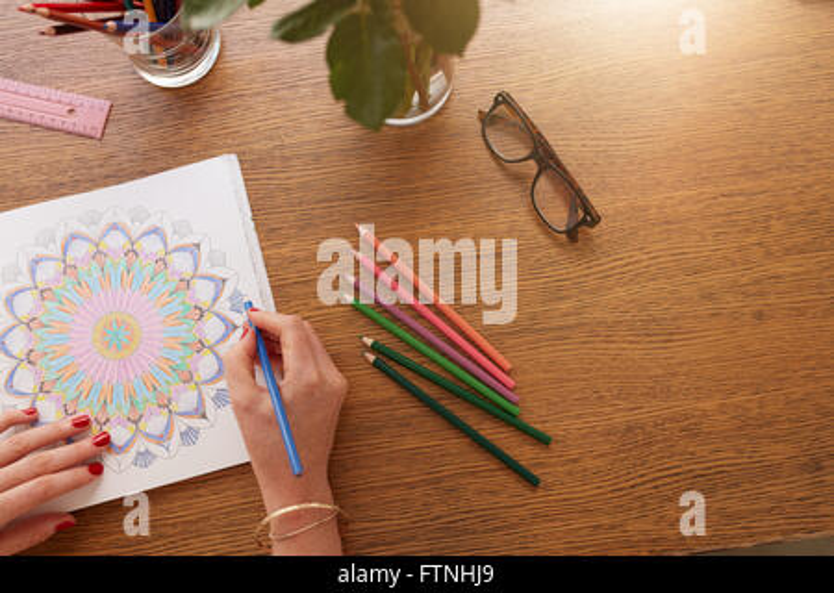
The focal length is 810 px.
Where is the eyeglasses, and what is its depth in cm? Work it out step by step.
Position in the image: (549, 175)
Edge pixels: (493, 100), (588, 227)
Apparent span = √((588 - 493)² + (227 - 100)²) = 159 px
Actual span ≈ 13.6 cm
Distance = focal length × actual span / apparent span = 810 × 13.6 / 159 = 69.3 cm
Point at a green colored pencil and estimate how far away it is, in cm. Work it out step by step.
Position in the image: (456, 390)
Edge pixels: (362, 338), (549, 441)
Apparent span = √((549 - 362)² + (441 - 338)²) = 213 px
Actual span ≈ 17.6 cm
Distance = focal length × actual span / apparent span = 810 × 17.6 / 213 = 66.9 cm
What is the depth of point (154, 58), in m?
0.684
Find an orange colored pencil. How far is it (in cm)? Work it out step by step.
Position in the image: (438, 301)
Edge pixels: (356, 225), (508, 369)
Apparent span = √((508 - 356)² + (369 - 225)²) = 209 px
Actual span ≈ 17.4 cm
Distance = focal length × actual span / apparent span = 810 × 17.4 / 209 = 67.4 cm
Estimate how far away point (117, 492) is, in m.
0.654
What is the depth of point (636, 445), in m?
0.661
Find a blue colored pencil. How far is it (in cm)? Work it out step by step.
Position in the image: (277, 399)
Edge pixels: (247, 301), (299, 475)
Apparent span = √((299 - 247)² + (475 - 301)²) = 182 px
Actual span ≈ 14.3 cm
Distance = focal length × actual span / apparent span = 810 × 14.3 / 182 = 63.6 cm
